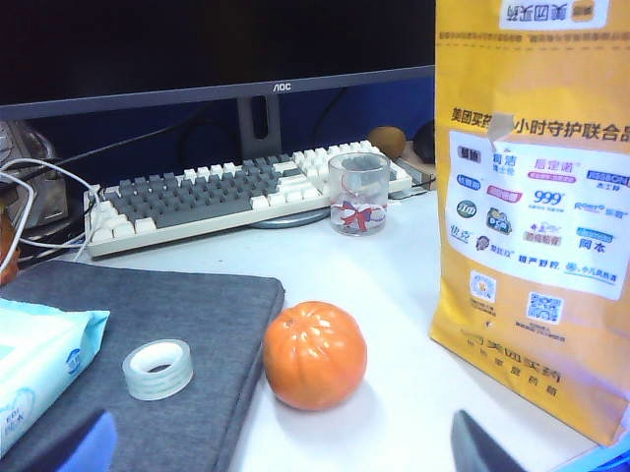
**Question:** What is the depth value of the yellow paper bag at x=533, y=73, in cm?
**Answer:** 23.5 centimeters

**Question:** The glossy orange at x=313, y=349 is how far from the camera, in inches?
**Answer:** 11.8 inches

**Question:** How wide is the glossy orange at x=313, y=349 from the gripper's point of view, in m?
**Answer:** 0.072 meters

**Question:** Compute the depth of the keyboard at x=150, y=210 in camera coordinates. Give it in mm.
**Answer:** 561 millimeters

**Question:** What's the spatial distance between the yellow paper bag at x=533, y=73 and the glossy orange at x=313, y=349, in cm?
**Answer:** 20.9 centimeters

